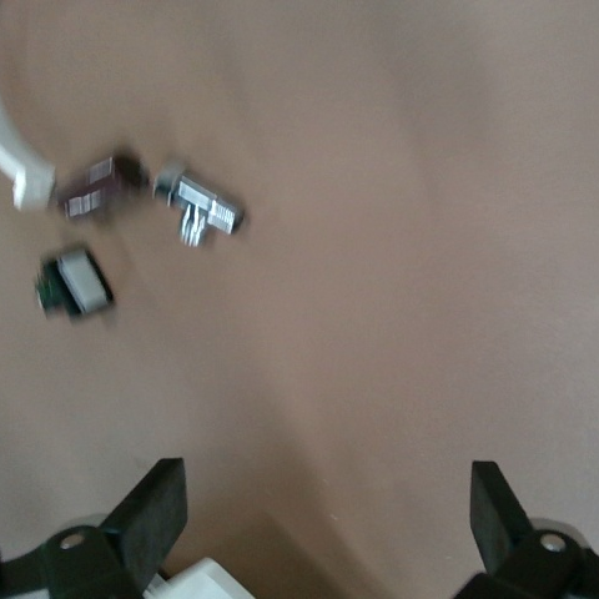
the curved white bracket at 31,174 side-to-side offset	Left: 23 cm.
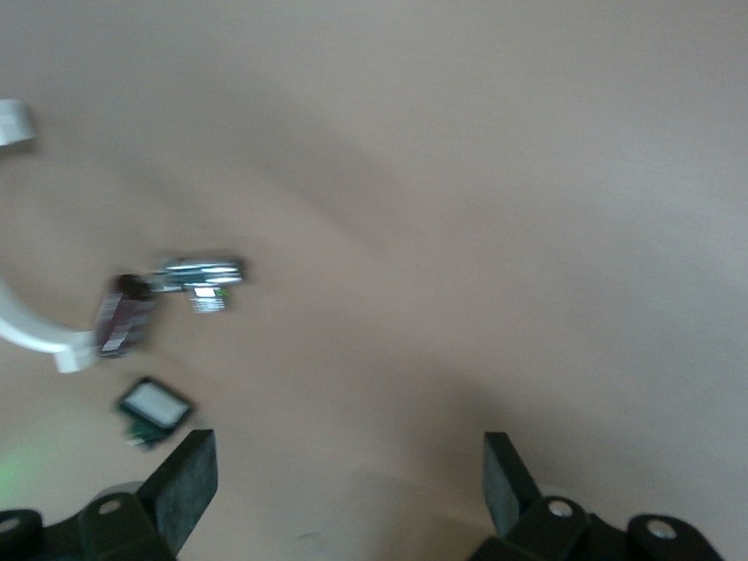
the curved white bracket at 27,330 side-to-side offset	Left: 27 cm.
